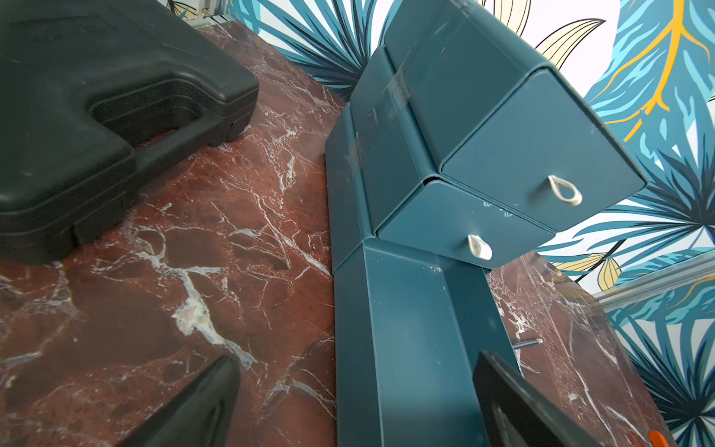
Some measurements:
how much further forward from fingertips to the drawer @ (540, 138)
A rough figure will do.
About 10 centimetres, forward only.
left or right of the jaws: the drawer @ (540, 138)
Pretty sure it's right.
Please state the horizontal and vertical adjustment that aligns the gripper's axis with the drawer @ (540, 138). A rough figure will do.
It's 11 centimetres to the right and 6 centimetres up in the gripper's frame.
